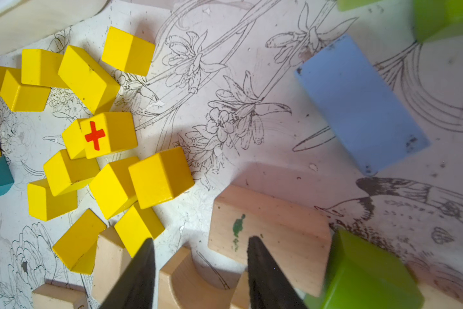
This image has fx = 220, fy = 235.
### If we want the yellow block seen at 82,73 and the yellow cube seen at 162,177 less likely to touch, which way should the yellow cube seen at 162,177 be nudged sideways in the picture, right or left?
Right

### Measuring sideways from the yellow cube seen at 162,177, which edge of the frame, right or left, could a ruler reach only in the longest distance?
Right

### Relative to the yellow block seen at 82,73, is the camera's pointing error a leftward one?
No

